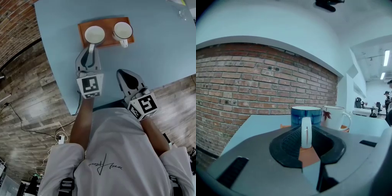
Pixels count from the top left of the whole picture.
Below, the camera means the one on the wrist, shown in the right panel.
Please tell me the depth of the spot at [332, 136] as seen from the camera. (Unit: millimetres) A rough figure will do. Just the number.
53
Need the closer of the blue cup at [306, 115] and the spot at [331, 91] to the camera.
blue cup at [306, 115]
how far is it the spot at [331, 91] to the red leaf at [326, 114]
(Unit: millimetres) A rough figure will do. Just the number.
856
